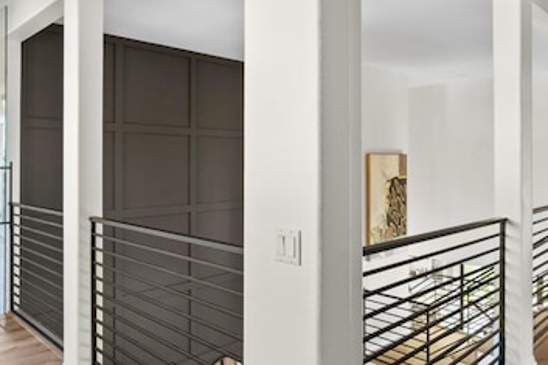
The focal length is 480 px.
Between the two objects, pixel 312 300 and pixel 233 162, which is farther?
pixel 233 162

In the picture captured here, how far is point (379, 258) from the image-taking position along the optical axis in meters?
6.17

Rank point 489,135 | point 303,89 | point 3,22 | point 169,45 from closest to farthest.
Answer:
point 303,89, point 3,22, point 169,45, point 489,135

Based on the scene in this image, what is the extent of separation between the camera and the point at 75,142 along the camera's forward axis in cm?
257

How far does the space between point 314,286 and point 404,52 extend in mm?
4349

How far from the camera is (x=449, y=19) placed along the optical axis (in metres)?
3.94

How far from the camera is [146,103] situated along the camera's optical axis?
181 inches

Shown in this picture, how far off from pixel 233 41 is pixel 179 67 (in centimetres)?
70

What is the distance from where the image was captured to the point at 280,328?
59.6 inches

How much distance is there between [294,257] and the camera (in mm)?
1458

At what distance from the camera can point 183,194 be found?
16.3 feet

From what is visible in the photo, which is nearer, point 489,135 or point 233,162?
point 233,162

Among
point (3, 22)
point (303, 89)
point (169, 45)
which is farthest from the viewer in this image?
point (169, 45)

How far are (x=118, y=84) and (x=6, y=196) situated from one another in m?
1.41

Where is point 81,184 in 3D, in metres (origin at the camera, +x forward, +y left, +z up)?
(2.58, 1.04, -0.01)

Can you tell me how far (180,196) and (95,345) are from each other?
7.86 feet

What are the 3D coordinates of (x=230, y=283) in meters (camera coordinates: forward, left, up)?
(5.39, 0.49, -1.11)

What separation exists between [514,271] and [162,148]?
3281mm

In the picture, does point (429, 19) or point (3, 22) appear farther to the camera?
point (429, 19)

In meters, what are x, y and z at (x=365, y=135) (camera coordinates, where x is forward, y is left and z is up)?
(6.42, -1.22, 0.63)

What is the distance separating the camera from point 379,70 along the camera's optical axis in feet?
21.1

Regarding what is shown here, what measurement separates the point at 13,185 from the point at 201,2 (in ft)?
6.47

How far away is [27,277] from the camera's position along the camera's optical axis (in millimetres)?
3912
